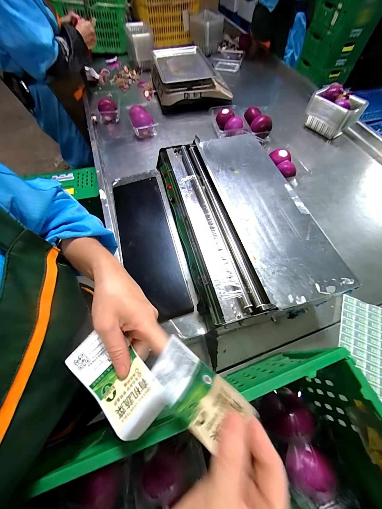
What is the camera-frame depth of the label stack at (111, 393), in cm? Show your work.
Opposite edges: (85, 338), (149, 426)
Physical size across the view ~ 11.2 cm
Apparent size = sqrt((149 - 85)**2 + (426 - 338)**2) = 109 px
Focal length ~ 200 px
Distance from the camera = focal length * physical size / apparent size = 200 * 11.2 / 109 = 20.6 cm
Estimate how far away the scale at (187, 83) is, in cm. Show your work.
Opposite edges: (154, 90), (230, 90)
Physical size across the view ~ 36.7 cm
Apparent size = 230 - 154 = 76 px
Distance from the camera = focal length * physical size / apparent size = 200 * 36.7 / 76 = 96.6 cm
